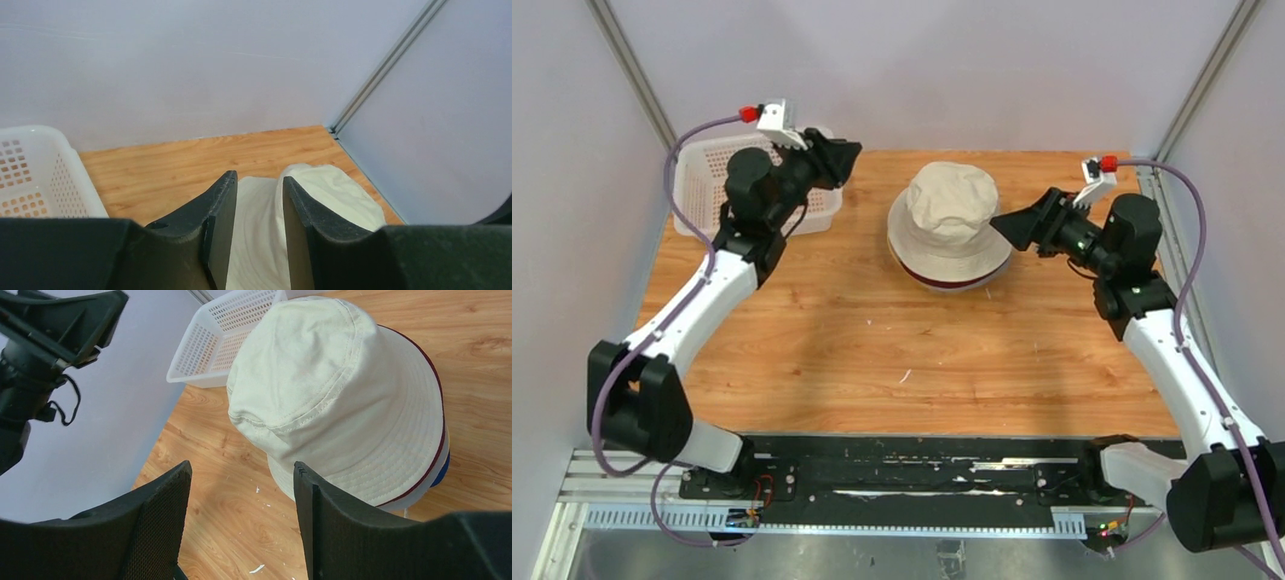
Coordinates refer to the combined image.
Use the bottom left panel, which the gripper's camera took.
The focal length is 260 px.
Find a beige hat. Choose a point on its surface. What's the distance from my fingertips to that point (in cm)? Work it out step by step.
Where the fingertips would meet: at (243, 467), depth ≈ 14.9 cm
Beige hat: at (338, 399), depth ≈ 19.0 cm
Ahead = object depth − fingertip depth = 19.0 − 14.9 = 4.1 cm
Right of the fingertips ≈ 6.8 cm
Down from the fingertips ≈ -4.5 cm
Total distance = √(ahead² + right² + down²) = √(4.1² + 6.8² + (-4.5)²) = 9.1 cm
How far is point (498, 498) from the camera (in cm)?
28.5
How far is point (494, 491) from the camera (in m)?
0.29
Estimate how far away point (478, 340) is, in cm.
36.0
